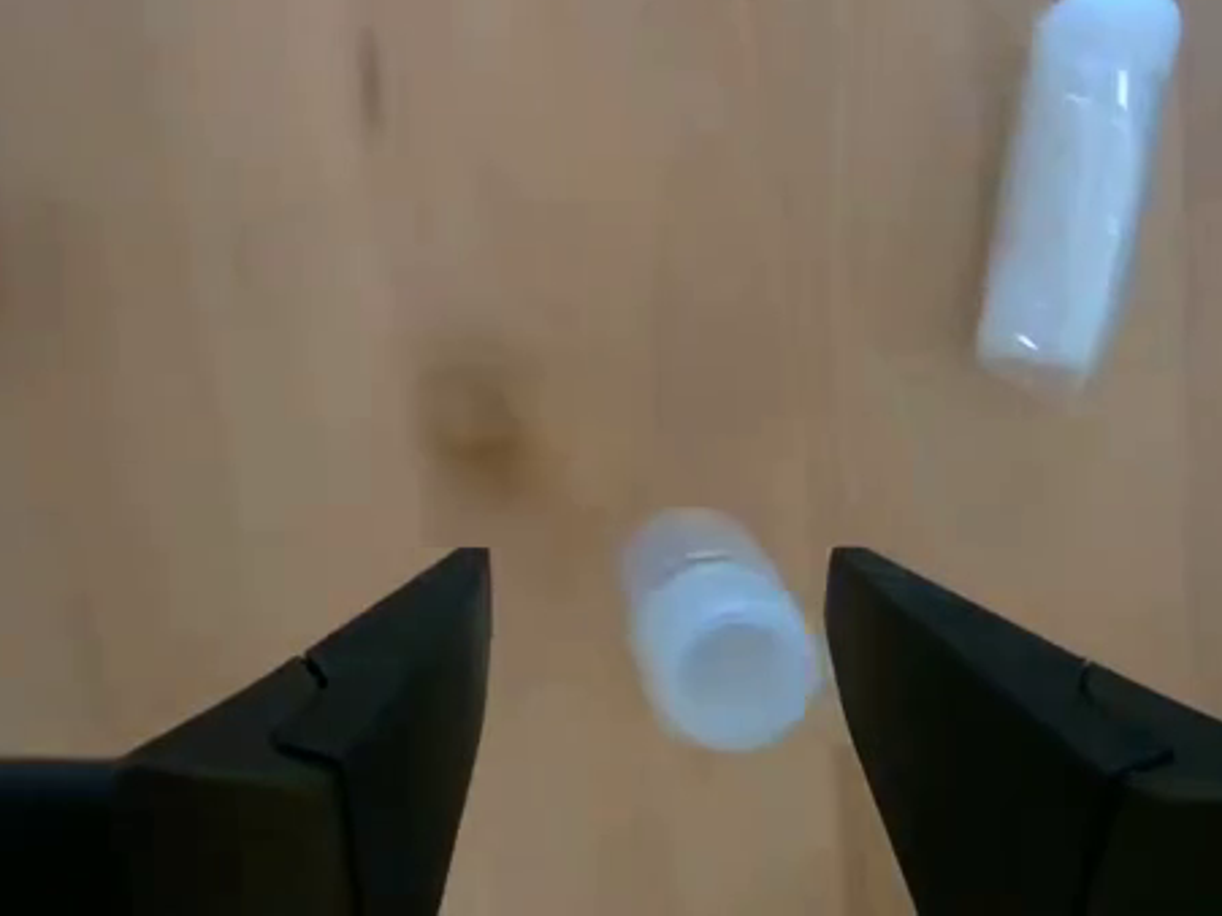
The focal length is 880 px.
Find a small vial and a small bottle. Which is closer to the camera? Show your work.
Small vial: at (1106, 33), depth: about 18.9 cm
Small bottle: at (727, 654), depth: about 16.2 cm
Comparison: 16.2 < 18.9
Answer: small bottle
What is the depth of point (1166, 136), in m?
0.212
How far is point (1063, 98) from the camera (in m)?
0.192
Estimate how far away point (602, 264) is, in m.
0.211
